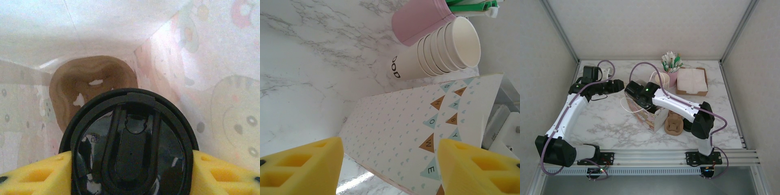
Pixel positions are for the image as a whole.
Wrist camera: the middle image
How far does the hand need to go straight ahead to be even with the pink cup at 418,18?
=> 33.2 cm
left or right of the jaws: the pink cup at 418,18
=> right
